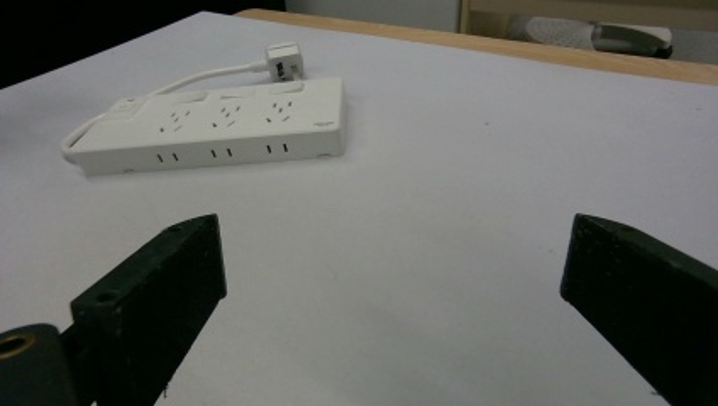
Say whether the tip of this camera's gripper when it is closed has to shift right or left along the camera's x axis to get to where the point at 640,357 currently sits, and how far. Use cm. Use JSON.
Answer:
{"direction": "right", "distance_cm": 4.9}

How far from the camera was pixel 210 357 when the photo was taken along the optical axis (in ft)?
0.569

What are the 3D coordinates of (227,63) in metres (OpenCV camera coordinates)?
(-0.158, -0.169, 0.444)

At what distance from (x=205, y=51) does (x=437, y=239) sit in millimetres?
429

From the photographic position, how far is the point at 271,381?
0.535ft

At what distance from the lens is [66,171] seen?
1.005ft

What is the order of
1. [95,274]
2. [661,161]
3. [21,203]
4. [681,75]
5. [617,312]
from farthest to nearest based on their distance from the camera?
[681,75] → [21,203] → [661,161] → [95,274] → [617,312]

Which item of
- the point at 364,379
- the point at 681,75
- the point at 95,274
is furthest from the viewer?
the point at 681,75

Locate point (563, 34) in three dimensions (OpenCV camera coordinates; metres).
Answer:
(0.892, -0.734, 1.593)

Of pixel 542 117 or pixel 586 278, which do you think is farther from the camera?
pixel 542 117

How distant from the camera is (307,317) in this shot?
0.184 metres

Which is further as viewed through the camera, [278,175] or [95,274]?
[278,175]

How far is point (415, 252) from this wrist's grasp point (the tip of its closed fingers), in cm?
9.9

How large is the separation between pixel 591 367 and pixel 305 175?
0.657ft

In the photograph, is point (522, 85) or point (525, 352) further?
point (522, 85)

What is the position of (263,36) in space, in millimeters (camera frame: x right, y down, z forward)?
(-130, -228, 502)

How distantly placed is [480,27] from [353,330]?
63.60 inches

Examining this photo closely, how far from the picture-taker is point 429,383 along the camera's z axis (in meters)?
0.156

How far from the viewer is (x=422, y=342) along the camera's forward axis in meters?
0.169

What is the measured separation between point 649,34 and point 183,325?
2.091m

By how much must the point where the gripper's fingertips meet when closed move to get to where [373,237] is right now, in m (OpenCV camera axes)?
(0.000, 0.014, 0.106)

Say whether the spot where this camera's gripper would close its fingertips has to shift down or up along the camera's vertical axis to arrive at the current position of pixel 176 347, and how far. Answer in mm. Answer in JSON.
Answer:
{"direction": "down", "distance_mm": 22}

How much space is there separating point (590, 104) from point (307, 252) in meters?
0.261

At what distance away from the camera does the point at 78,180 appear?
0.967ft

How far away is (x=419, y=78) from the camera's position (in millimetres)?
363

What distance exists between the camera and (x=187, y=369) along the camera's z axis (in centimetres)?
17.0

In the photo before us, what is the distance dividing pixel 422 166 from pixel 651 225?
13.7 centimetres
